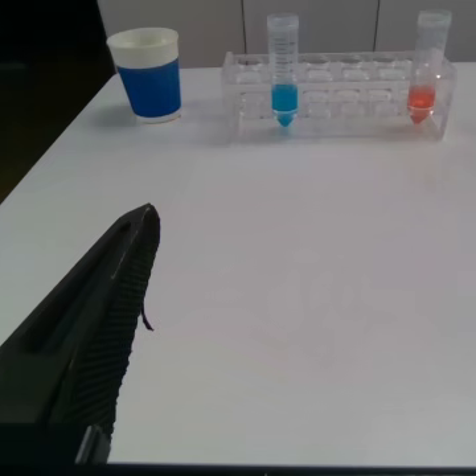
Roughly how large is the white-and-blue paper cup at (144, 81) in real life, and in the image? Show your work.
Physical size ~ 10.7 cm
Edges: (142, 28), (146, 120)
Apparent size = sqrt((146 - 142)**2 + (120 - 28)**2) = 92 px
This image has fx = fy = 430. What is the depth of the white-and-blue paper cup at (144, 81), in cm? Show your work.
Distance = focal length * physical size / apparent size = 430 * 10.7 / 92 = 50.0 cm
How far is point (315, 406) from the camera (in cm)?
23.8
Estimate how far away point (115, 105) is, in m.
0.558
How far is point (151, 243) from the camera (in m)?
0.110
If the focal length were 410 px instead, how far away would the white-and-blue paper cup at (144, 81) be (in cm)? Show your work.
Distance = focal length * physical size / apparent size = 410 * 10.7 / 92 = 47.7 cm
